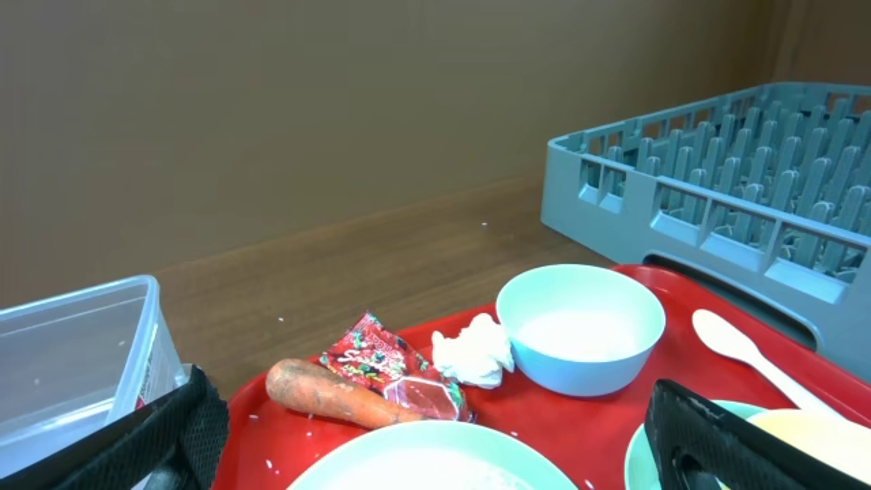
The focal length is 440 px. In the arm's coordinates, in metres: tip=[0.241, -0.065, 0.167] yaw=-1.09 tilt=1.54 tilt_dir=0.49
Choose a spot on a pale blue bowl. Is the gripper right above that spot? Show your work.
Pale blue bowl: at (585, 290)
Spot straight below the gripper: below the picture
Gap right in the picture ≈ 0.112 m
Gap up in the picture ≈ 0.246 m
Picture right, in the arm's axes = (cos(yaw), sin(yaw)) = (cos(-1.09), sin(-1.09)) = (0.462, -0.887)
Picture up, in the arm's axes = (-sin(yaw), cos(yaw)) = (0.887, 0.462)
Move = gap right · picture right + gap up · picture up = 0.112 · (0.462, -0.887) + 0.246 · (0.887, 0.462) = (0.270, 0.014) m
New position = tip + move = (0.241, -0.065) + (0.270, 0.014) = (0.511, -0.051) m
Distance to move = √(0.270² + 0.014²) = 0.270 m
Lined up (within 0.02 m)? 0.270 ≥ 0.02, so no
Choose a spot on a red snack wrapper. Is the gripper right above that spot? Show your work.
Red snack wrapper: at (370, 358)
Spot straight below the gripper: below the picture
Gap right in the picture ≈ -0.067 m
Gap up in the picture ≈ 0.194 m
Picture right, in the arm's axes = (cos(yaw), sin(yaw)) = (cos(-1.09), sin(-1.09)) = (0.462, -0.887)
Picture up, in the arm's axes = (-sin(yaw), cos(yaw)) = (0.887, 0.462)
Move = gap right · picture right + gap up · picture up = -0.067 · (0.462, -0.887) + 0.194 · (0.887, 0.462) = (0.141, 0.149) m
New position = tip + move = (0.241, -0.065) + (0.141, 0.149) = (0.382, 0.084) m
Distance to move = √(0.141² + 0.149²) = 0.205 m
Lined up (within 0.02 m)? 0.205 ≥ 0.02, so no
